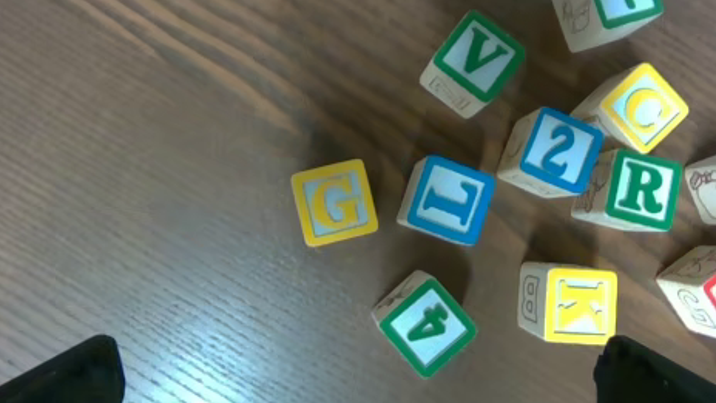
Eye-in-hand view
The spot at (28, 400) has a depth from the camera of 7.3 centimeters.
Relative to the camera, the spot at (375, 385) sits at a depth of 22.9 centimeters.
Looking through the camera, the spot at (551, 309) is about 20.5 centimeters away.
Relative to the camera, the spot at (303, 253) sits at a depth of 22.9 centimeters.
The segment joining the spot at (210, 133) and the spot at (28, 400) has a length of 16.8 centimeters.
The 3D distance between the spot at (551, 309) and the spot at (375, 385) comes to 8.5 centimeters.
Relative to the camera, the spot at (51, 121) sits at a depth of 22.5 centimeters.
